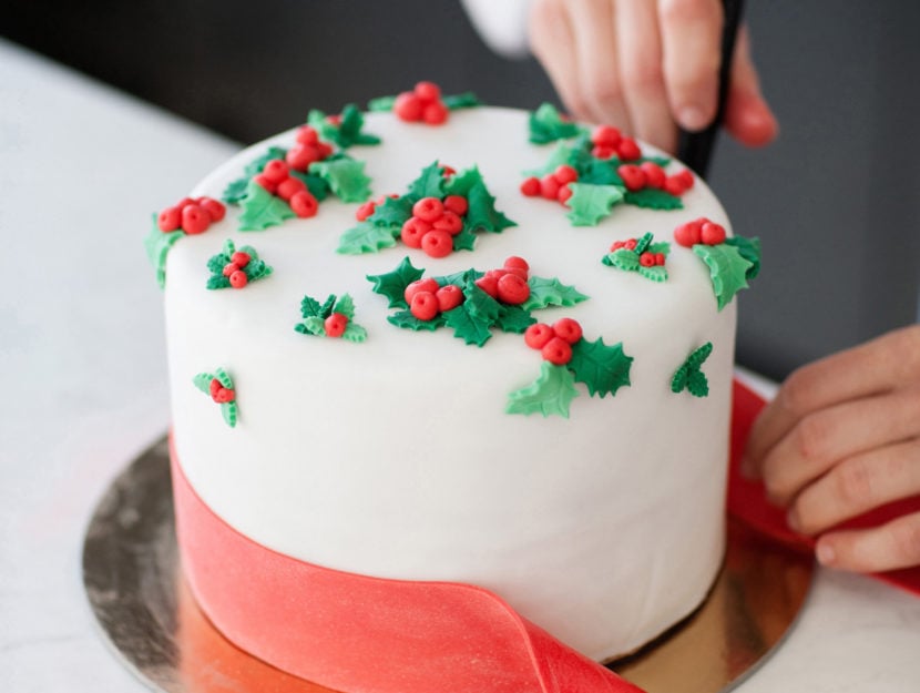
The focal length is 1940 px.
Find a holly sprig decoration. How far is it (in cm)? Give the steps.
Position in the image: (471, 299)
Edges: (374, 291), (586, 297)
Size in the image = sqrt((586 - 374)**2 + (297 - 291)**2) = 212 px
True size ~ 5.9 cm
Depth = focal length * true size / size in the image = 1940 * 5.9 / 212 = 54.0 cm
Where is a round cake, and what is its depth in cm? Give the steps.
Position in the image: (463, 377)
Edges: (153, 235), (725, 475)
Size in the image = sqrt((725 - 153)**2 + (475 - 235)**2) = 620 px
True size ~ 17.7 cm
Depth = focal length * true size / size in the image = 1940 * 17.7 / 620 = 55.4 cm
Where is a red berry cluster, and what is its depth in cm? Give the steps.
Position in the image: (435, 224)
Edges: (410, 247), (464, 197)
Size in the image = sqrt((464 - 410)**2 + (247 - 197)**2) = 74 px
True size ~ 2.2 cm
Depth = focal length * true size / size in the image = 1940 * 2.2 / 74 = 57.7 cm
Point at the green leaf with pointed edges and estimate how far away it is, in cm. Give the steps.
Position in the image: (545, 393)
Edges: (506, 410), (573, 380)
Size in the image = sqrt((573 - 506)**2 + (410 - 380)**2) = 73 px
True size ~ 2.0 cm
Depth = focal length * true size / size in the image = 1940 * 2.0 / 73 = 53.2 cm
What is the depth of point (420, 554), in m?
0.546
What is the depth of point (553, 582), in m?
0.559
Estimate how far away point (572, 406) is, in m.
0.534
